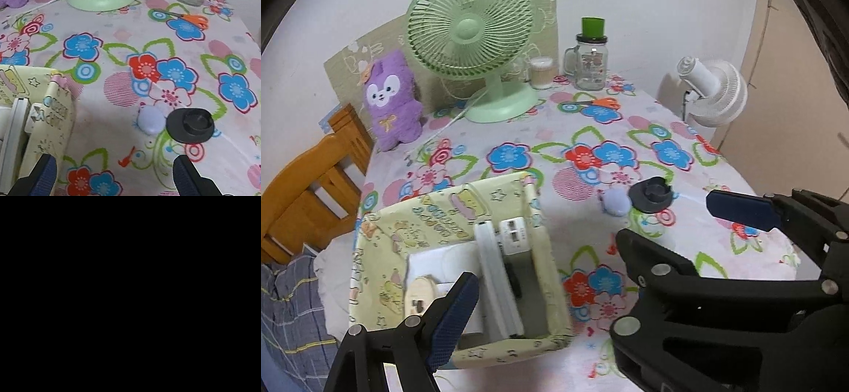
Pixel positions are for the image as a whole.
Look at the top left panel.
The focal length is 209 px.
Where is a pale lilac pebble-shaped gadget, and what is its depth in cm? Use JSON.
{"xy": [151, 120], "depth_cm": 27.6}
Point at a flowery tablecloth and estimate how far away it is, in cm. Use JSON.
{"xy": [116, 35], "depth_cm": 38.1}
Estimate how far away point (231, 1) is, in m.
0.57
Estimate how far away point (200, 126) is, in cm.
26.0
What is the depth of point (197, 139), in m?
0.27
